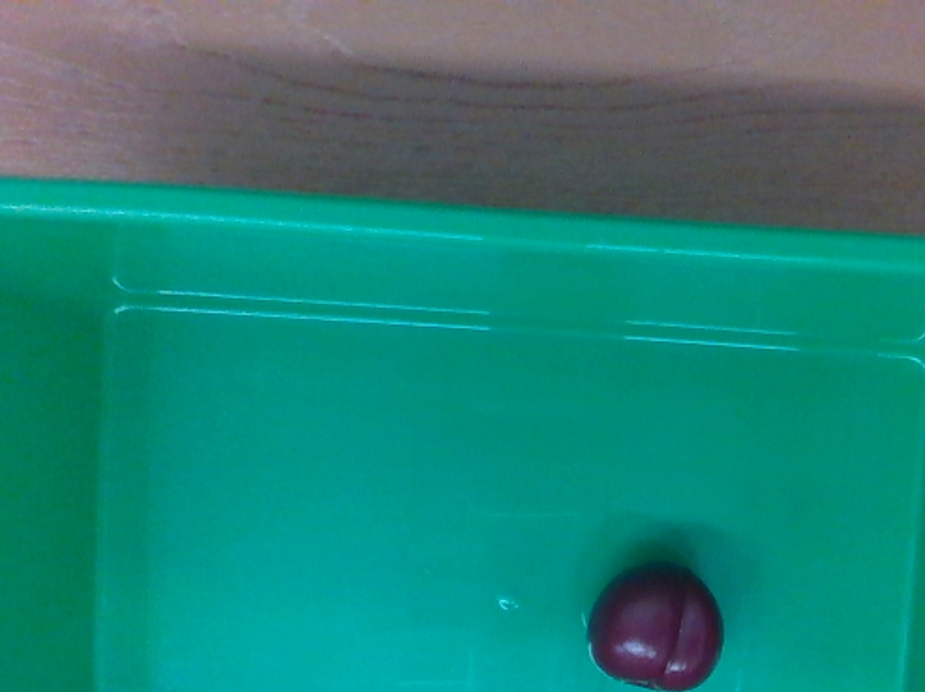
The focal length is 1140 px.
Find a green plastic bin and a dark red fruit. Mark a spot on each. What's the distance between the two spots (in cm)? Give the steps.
Green plastic bin: at (304, 469), depth ≈ 47.7 cm
Dark red fruit: at (653, 632), depth ≈ 44.8 cm
Difference across the image ≈ 15.6 cm
Depth difference = 47.7 − 44.8 = 2.9 cm
Total distance = √(difference across the image² + depth difference²) = √(15.6² + 2.9²) = 15.9 cm
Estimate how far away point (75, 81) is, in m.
0.459
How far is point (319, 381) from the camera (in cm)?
47.3
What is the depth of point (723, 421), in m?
0.480
